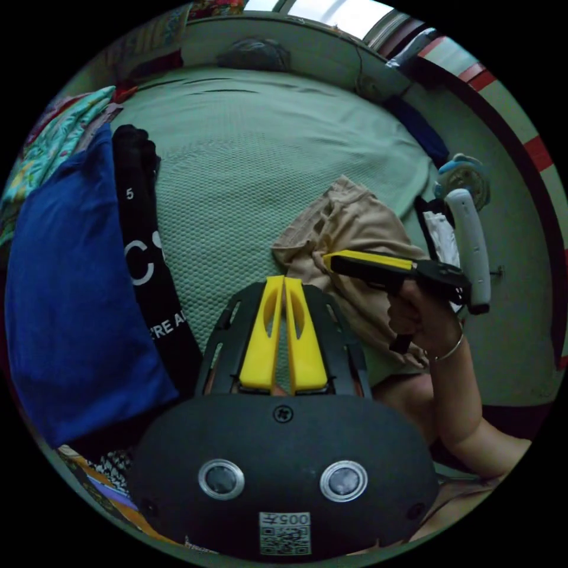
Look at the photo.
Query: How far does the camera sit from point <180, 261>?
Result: 21.5 centimeters
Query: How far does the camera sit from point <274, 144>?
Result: 29.9 centimeters
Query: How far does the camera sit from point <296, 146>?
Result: 31.8 centimeters
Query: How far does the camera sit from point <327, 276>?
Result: 27.0 centimeters
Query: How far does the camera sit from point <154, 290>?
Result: 14.5 centimeters
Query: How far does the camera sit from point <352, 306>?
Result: 27.7 centimeters
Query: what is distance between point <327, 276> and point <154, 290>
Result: 24.4 centimeters
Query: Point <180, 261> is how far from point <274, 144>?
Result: 32.9 centimeters
